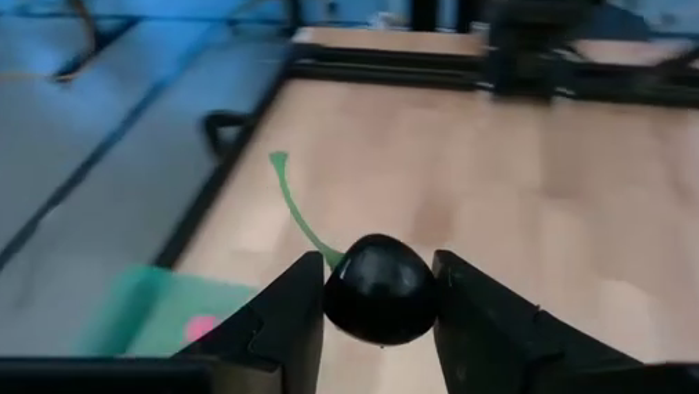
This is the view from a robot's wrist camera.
[request] Depth-wise, the spot at pixel (24, 195) or the dark cherry at pixel (377, 288): which comes first?
[reply] I'd say the dark cherry at pixel (377, 288).
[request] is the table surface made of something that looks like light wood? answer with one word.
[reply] yes
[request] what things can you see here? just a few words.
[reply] dark cherry, black gripper fingers, wooden table, green item with a pink spot
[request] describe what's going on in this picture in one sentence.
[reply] a black gripper is holding a dark, shiny cherry with a green stem above a blurry light wooden table with a black frame.
